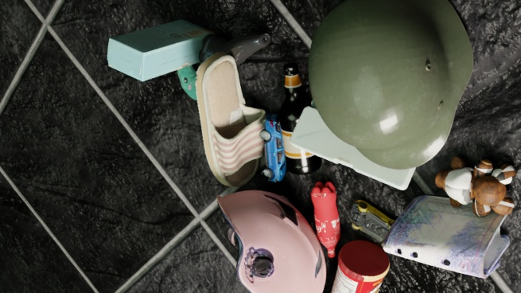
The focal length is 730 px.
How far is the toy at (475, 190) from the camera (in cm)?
106.5
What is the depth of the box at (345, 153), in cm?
108.2
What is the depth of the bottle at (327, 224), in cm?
125.4
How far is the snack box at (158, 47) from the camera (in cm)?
120.0
